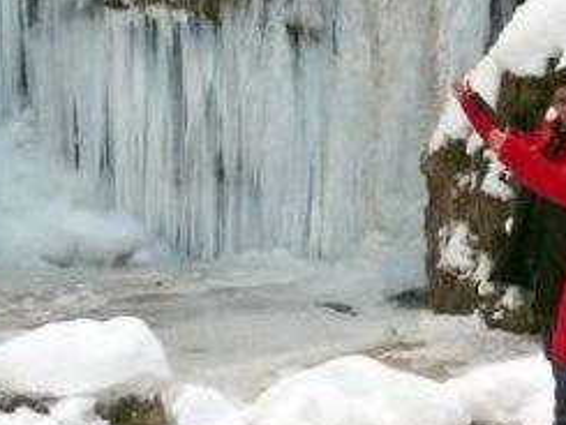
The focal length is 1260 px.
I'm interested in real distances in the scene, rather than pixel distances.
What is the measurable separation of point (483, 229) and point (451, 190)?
45 centimetres

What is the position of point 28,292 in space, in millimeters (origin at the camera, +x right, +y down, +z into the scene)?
(-2124, 673, 10871)

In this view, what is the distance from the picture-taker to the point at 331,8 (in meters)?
12.1

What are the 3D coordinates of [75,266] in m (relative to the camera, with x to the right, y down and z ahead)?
(-1.98, 0.52, 12.33)

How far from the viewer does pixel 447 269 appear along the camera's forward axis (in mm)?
9000

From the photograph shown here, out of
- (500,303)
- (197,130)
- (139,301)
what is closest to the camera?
(500,303)

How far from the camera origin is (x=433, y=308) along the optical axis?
30.4ft

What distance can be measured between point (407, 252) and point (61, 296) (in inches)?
122

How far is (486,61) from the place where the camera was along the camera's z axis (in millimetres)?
8667

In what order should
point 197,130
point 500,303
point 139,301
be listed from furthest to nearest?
point 197,130
point 139,301
point 500,303

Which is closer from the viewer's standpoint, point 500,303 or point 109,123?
point 500,303

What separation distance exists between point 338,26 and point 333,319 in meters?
3.72

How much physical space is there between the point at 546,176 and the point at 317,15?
838cm

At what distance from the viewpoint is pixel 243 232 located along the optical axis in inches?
495

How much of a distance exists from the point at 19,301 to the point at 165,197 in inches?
99.7

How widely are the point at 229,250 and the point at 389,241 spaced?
173 cm

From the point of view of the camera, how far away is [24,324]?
9.48 m

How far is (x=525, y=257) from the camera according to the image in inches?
179

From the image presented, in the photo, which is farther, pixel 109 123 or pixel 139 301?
pixel 109 123

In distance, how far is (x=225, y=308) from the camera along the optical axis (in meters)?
9.96

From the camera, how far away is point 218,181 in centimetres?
1249

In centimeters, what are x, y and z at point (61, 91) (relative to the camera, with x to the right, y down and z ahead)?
(-222, -122, 1299)
